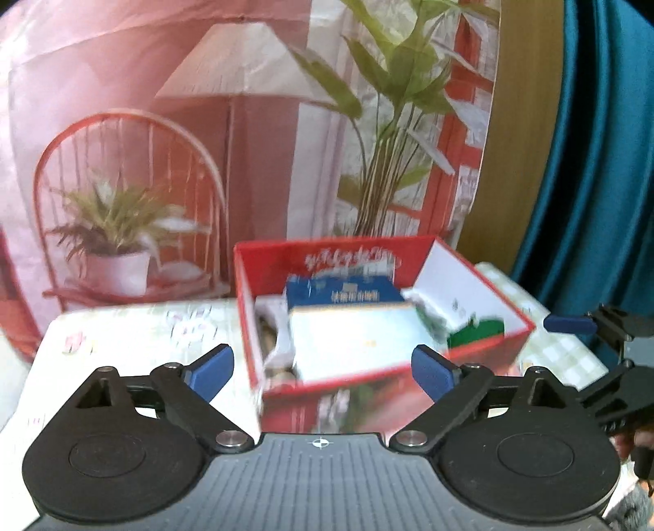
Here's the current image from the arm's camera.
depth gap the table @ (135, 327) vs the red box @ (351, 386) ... 18 centimeters.
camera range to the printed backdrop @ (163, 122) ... 38 centimeters.
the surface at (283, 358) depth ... 27 centimeters.
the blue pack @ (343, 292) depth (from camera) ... 34 centimeters.
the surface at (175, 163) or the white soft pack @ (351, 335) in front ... The white soft pack @ (351, 335).
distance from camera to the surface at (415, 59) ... 42 centimeters.
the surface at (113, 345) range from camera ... 36 centimeters.
